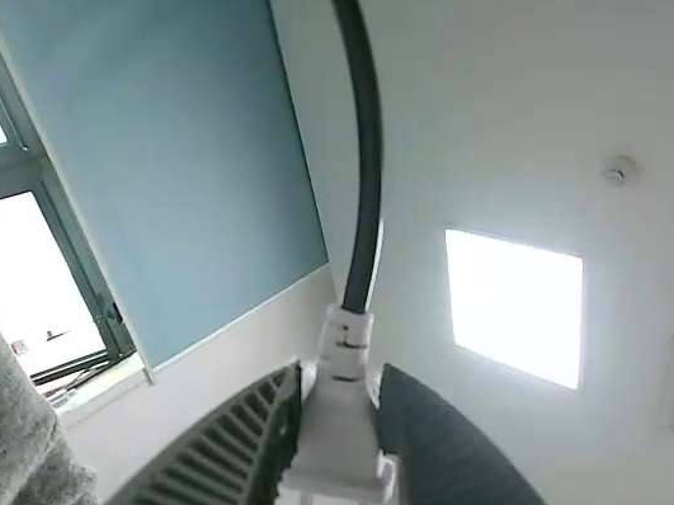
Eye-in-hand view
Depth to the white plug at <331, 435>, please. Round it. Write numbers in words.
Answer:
five inches
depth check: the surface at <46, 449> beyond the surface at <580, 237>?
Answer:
no
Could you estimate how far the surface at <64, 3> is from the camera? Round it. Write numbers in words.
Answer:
thirty inches
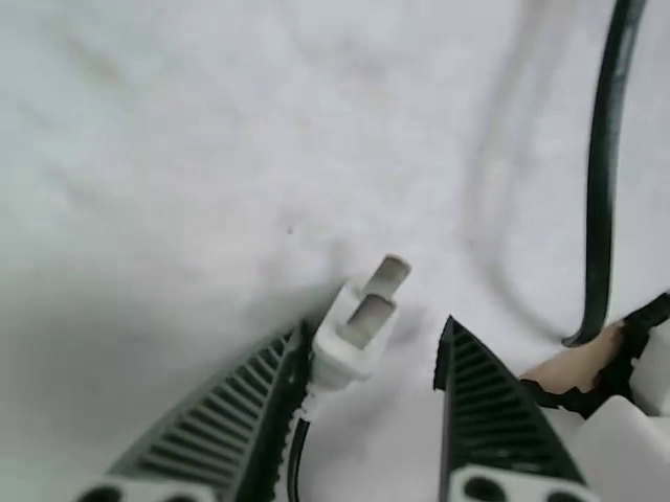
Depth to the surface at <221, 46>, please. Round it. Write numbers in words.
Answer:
three inches
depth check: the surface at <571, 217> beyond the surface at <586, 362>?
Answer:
no
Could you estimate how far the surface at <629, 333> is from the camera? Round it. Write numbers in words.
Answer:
seven inches
